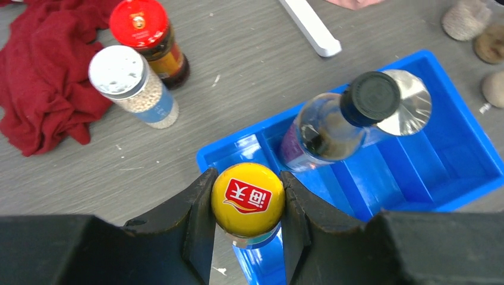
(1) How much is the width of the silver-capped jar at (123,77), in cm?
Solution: Best guess: 5.6 centimeters.
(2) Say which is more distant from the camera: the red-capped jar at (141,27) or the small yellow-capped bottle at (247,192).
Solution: I think the red-capped jar.
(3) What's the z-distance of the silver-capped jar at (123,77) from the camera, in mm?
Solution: About 265 millimeters.
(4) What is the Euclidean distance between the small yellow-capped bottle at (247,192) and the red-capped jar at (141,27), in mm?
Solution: My estimate is 266 millimeters.
